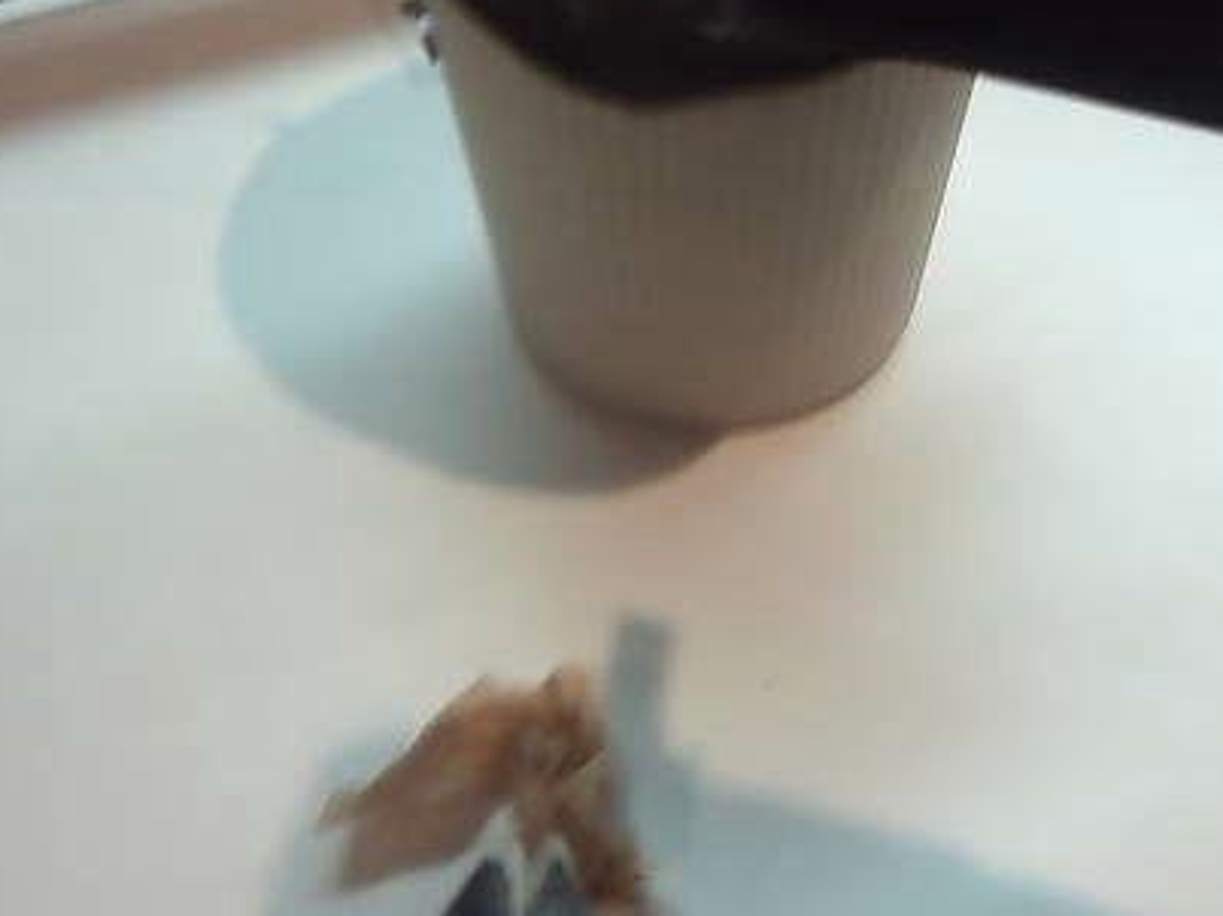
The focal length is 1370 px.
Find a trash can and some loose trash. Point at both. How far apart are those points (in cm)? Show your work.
Trash can: at (696, 238), depth ≈ 47.9 cm
Loose trash: at (487, 768), depth ≈ 46.7 cm
Offset in the image plane ≈ 19.5 cm
Depth offset = 47.9 - 46.7 = 1.2 cm
Distance = √(offset in the image plane² + depth offset²) = √(19.5² + 1.2²) = 19.5 cm
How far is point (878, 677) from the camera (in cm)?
50.5
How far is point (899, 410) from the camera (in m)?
0.587
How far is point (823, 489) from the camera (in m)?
0.561
